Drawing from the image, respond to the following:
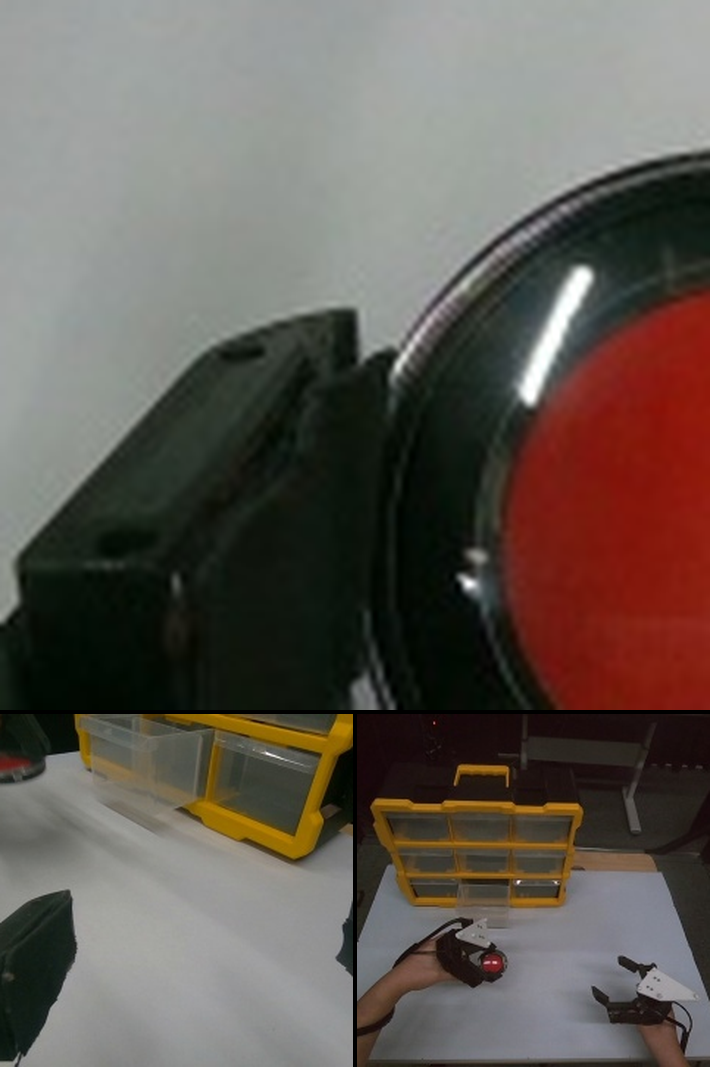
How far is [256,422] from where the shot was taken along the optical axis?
8.0 cm

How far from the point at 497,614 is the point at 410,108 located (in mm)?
146

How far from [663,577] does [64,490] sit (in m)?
0.137

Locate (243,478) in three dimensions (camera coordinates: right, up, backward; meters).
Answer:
(-0.006, -0.007, -0.077)

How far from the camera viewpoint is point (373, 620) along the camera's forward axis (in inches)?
3.37

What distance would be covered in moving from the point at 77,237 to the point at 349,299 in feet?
0.145

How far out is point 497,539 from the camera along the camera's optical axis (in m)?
0.085

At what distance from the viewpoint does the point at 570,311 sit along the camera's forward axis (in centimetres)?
9.1

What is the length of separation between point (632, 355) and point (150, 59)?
159mm

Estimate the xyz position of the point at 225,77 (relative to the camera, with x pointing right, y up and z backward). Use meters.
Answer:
(-0.020, 0.045, -0.227)

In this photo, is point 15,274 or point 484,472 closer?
point 484,472

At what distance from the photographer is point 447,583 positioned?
0.279 feet

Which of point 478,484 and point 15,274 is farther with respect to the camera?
point 15,274

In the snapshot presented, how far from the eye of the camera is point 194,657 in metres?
0.068

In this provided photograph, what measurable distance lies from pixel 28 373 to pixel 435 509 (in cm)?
13.7

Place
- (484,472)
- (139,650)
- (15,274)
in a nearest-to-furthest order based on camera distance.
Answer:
(139,650), (484,472), (15,274)

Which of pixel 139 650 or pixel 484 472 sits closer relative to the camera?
pixel 139 650

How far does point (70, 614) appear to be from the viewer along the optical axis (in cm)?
6.8

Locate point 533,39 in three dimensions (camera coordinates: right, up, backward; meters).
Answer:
(0.030, 0.052, -0.220)

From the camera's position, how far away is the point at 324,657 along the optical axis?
0.083m

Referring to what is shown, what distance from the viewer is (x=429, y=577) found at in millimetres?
85

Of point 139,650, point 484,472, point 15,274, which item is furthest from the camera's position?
point 15,274
